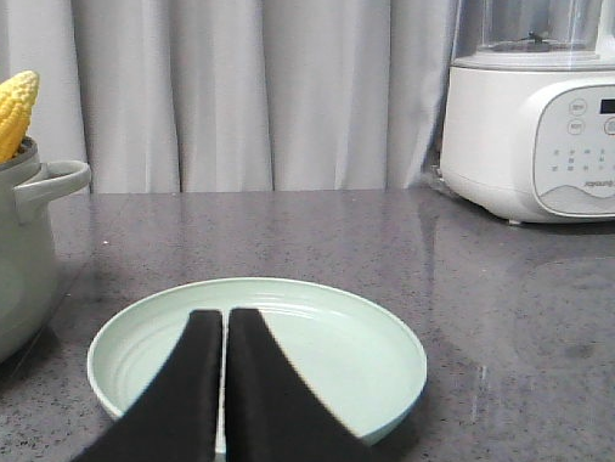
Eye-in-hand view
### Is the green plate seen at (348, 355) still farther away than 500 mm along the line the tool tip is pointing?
No.

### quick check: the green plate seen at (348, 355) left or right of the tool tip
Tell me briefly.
Right, no doubt.

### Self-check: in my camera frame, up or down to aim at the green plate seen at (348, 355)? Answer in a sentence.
Move down in the image.

